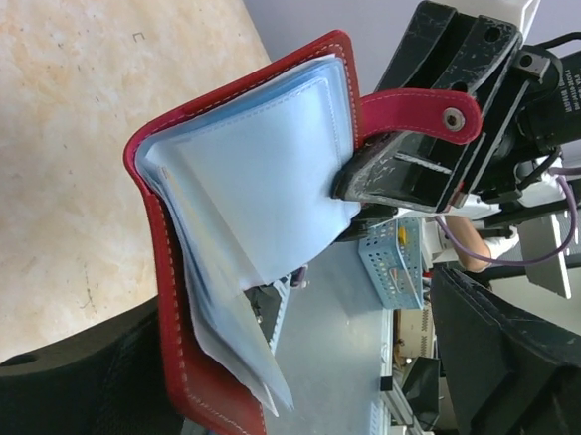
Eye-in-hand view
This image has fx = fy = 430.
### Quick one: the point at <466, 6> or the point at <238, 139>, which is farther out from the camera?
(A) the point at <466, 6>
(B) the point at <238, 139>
A

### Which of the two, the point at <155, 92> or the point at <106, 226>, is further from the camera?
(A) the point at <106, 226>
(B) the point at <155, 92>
B

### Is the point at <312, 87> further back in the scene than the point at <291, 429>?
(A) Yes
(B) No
B

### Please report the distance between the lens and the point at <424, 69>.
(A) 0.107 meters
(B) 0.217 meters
B

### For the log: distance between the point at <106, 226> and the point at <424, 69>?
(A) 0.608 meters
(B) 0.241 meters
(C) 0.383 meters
B

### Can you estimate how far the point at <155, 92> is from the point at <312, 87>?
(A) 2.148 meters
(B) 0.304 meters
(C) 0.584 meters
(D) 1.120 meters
B

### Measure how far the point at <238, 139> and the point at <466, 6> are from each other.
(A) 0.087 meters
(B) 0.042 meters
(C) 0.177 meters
C

